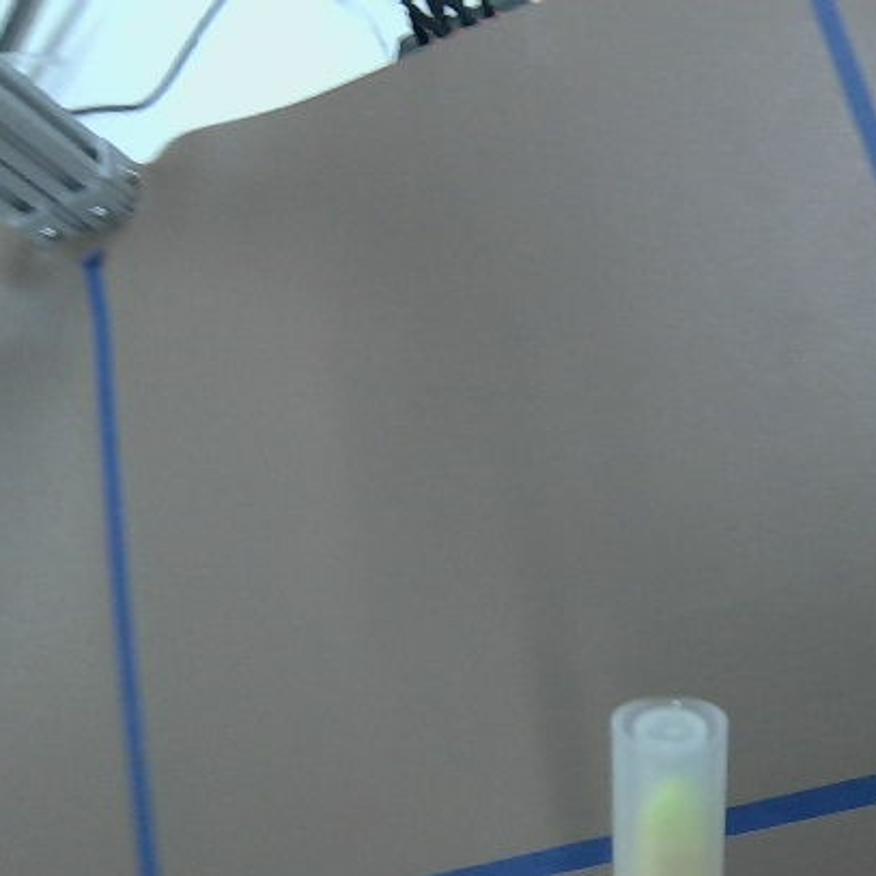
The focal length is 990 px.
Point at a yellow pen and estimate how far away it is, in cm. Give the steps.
Location: (670, 743)
Edge pixels: (614, 866), (722, 866)
Size in the image = 722 - 614 = 108 px
True size ≈ 1.6 cm
Distance = focal length × true size / size in the image = 990 × 1.6 / 108 = 14.7 cm
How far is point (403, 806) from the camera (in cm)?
40.7
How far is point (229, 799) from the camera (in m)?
0.429
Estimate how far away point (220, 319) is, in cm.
50.1
